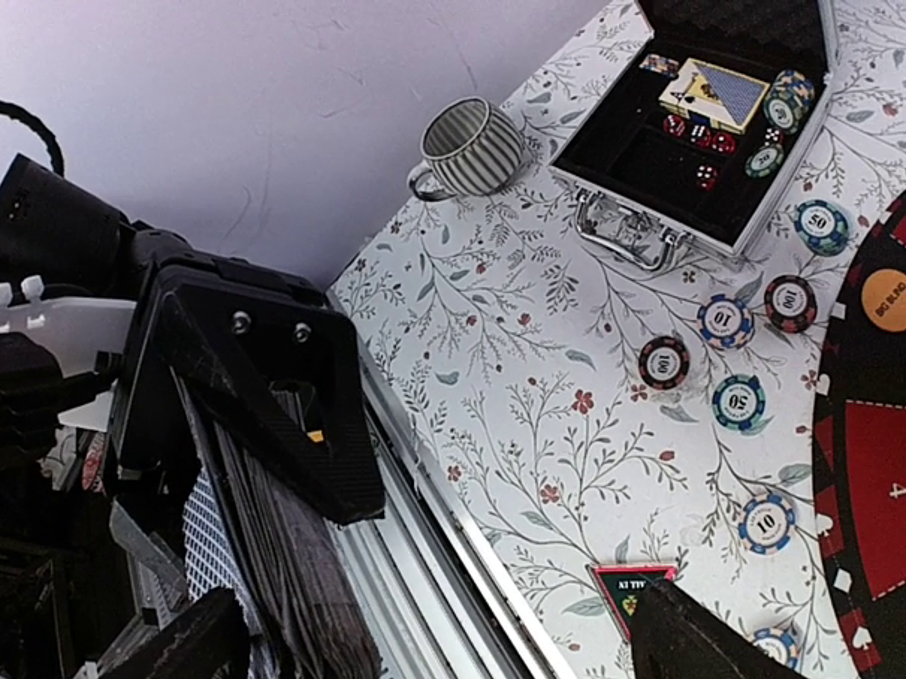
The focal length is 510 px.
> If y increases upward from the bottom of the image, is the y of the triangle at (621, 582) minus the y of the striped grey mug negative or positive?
negative
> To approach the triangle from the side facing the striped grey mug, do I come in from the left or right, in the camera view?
left
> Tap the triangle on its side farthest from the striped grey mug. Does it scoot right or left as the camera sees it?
left
